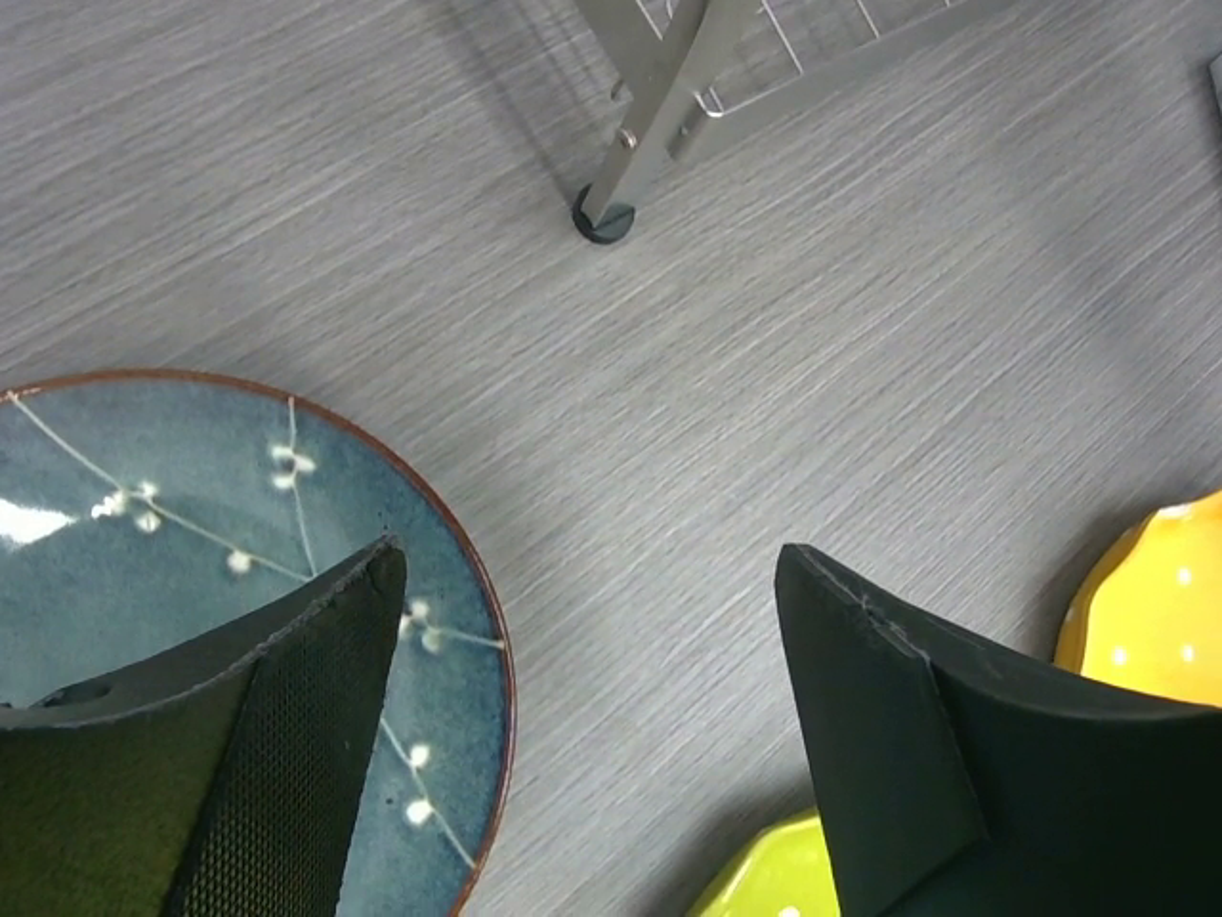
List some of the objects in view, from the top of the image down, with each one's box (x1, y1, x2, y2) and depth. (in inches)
1. dark teal plate: [0, 371, 514, 917]; 9.1 in
2. yellow bowl: [1054, 491, 1222, 707]; 12.8 in
3. yellow bowl: [689, 814, 840, 917]; 10.7 in

